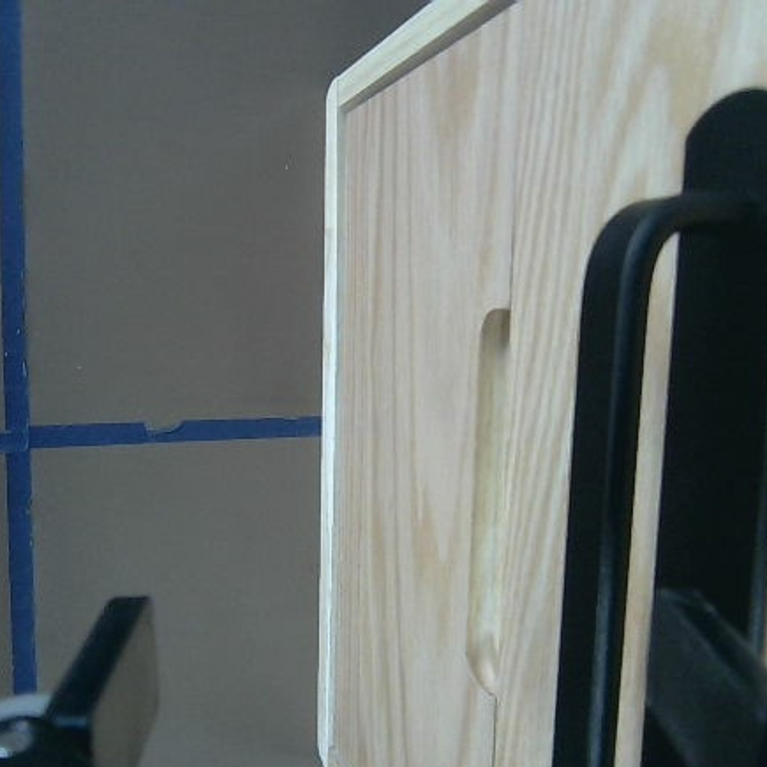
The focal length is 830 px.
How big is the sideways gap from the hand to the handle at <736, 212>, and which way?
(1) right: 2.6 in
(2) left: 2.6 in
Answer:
1
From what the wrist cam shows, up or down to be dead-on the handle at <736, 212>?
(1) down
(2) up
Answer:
2
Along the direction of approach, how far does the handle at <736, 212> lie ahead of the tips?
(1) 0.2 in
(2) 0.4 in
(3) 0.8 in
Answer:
3
